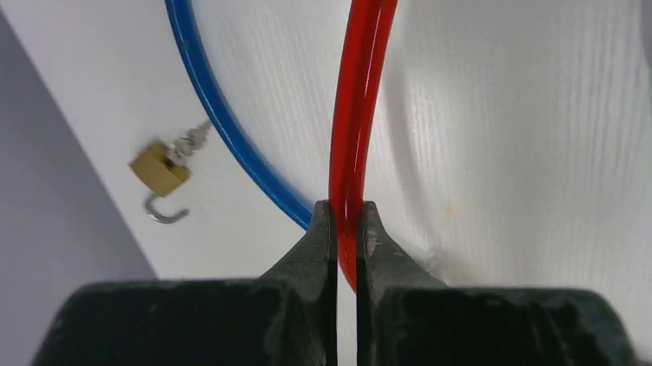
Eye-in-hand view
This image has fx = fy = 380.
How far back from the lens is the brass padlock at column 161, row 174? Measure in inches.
Somewhere near 11.1 inches.
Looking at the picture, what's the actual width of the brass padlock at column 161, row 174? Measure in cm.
I'd put it at 3.6 centimeters.
